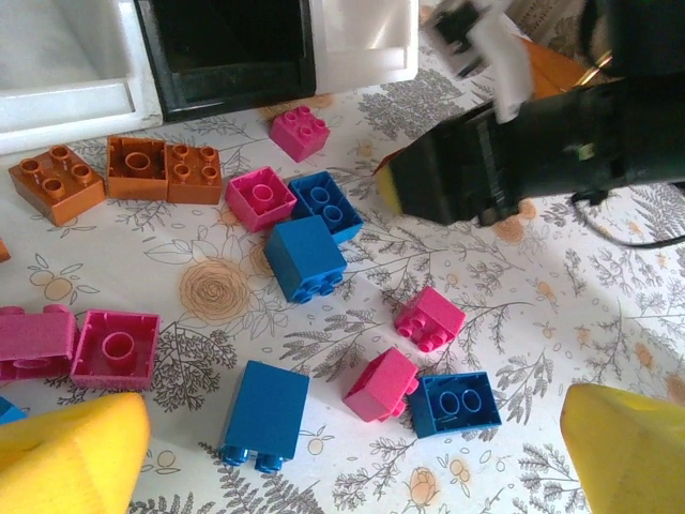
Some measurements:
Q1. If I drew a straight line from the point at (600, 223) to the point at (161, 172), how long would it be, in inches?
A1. ~16.7 in.

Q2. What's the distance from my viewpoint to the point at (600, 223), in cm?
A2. ~43.6 cm.

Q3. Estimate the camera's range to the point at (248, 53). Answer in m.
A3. ~0.353 m.

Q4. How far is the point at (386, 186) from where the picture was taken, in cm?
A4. ~27.9 cm.

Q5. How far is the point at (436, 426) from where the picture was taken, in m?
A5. ~0.237 m.

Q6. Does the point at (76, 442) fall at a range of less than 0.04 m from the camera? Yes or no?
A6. No.

